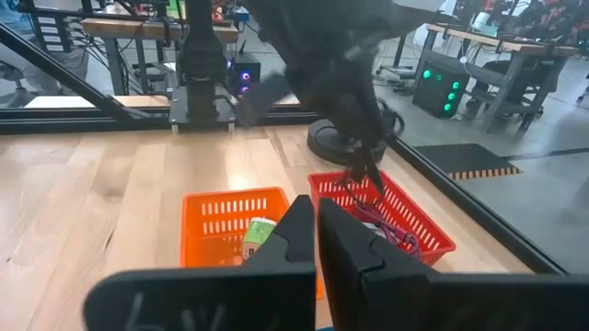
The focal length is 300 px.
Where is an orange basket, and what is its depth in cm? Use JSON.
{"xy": [217, 212], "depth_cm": 34.5}
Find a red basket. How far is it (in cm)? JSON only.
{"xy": [403, 214], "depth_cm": 37.7}
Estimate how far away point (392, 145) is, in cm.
60.6
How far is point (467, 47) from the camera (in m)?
3.461
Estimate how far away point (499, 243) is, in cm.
39.9
